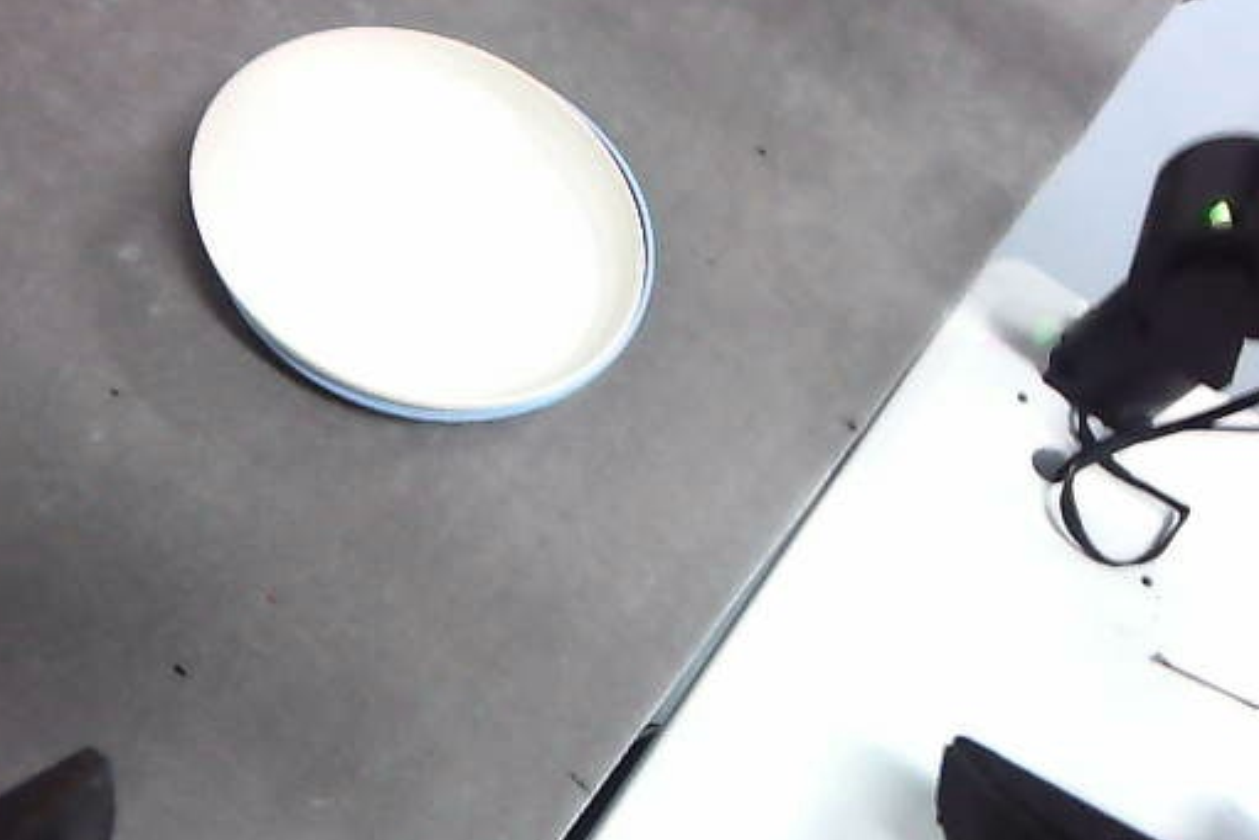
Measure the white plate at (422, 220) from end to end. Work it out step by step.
Physical size: about 20.7 cm
Endpoints: (217, 92), (614, 357)
Size in pixels = sqrt((614 - 217)^2 + (357 - 92)^2) = 477 px
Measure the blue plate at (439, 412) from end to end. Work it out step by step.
Physical size: about 20.8 cm
Endpoints: (206, 112), (631, 341)
Size in pixels = sqrt((631 - 206)^2 + (341 - 112)^2) = 483 px
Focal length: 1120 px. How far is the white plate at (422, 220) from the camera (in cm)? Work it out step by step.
Distance from the camera = focal length * physical size / size in pixels = 1120 * 20.7 / 477 = 48.6 cm
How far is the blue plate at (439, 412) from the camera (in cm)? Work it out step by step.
Distance from the camera = focal length * physical size / size in pixels = 1120 * 20.8 / 483 = 48.2 cm
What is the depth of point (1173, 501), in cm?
54.3
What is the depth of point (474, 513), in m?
0.47
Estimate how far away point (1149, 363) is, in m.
0.50
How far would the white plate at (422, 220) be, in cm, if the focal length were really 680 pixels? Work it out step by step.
Distance from the camera = focal length * physical size / size in pixels = 680 * 20.7 / 477 = 29.5 cm
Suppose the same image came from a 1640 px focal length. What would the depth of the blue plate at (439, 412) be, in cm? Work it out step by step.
Distance from the camera = focal length * physical size / size in pixels = 1640 * 20.8 / 483 = 70.6 cm
